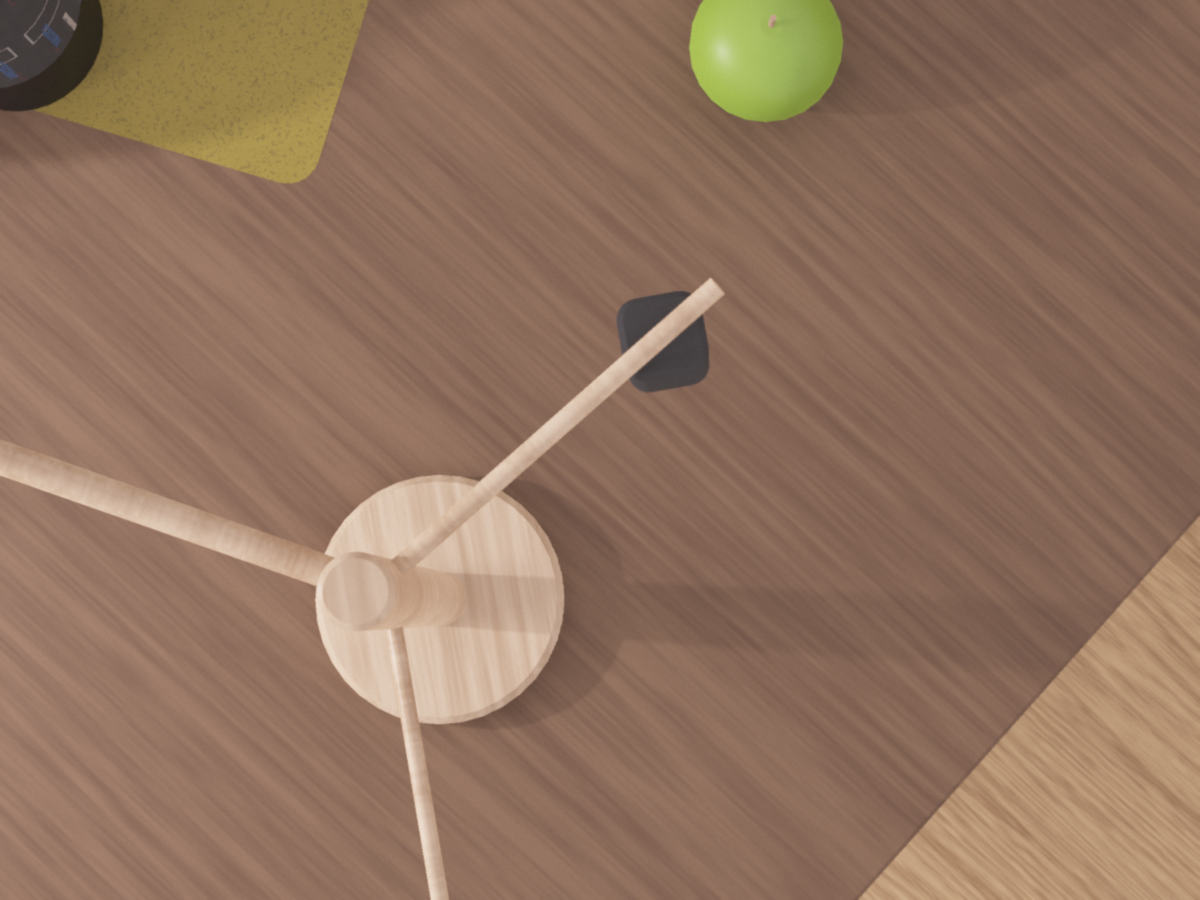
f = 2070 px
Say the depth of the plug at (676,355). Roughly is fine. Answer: About 61 cm.
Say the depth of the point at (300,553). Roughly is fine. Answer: About 68 cm.
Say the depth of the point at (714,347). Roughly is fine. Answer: About 90 cm.
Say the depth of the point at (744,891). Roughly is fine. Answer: About 88 cm.
